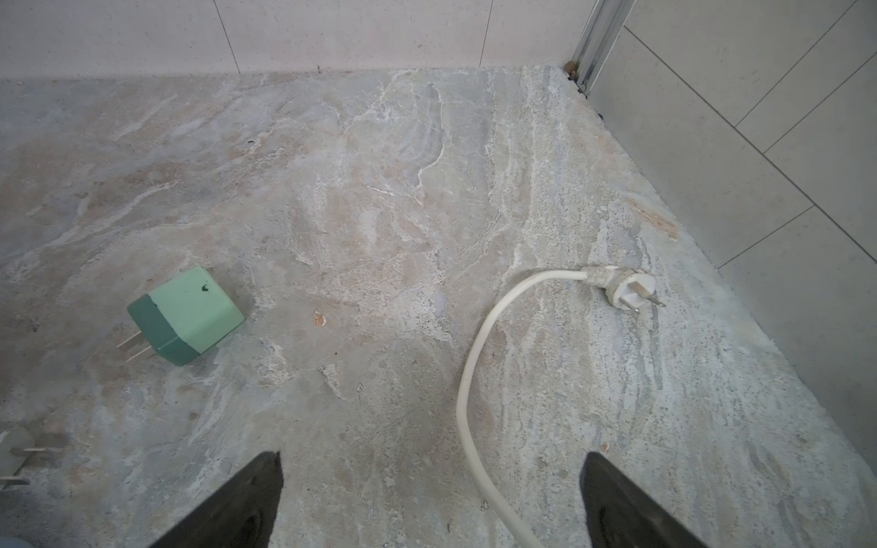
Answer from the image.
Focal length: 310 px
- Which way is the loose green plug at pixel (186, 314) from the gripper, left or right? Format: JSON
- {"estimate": "left"}
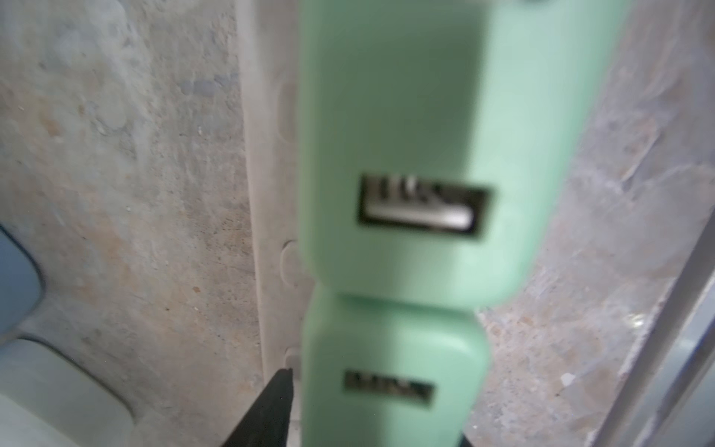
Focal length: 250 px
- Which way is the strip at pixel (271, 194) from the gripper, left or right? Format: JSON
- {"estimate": "left"}
